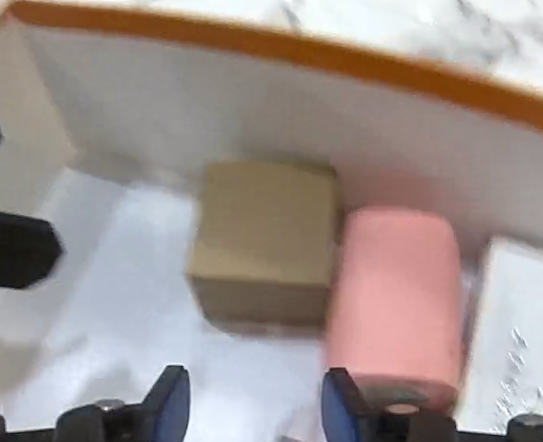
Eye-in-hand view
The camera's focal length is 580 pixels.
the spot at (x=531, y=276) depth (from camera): 235 millimeters
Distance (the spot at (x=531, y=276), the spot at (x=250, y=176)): 129 millimeters
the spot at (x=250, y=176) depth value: 251 millimeters
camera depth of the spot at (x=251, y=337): 263 millimeters
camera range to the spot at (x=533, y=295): 230 millimeters
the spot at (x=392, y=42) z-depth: 366 millimeters
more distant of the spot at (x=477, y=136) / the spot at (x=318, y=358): the spot at (x=318, y=358)
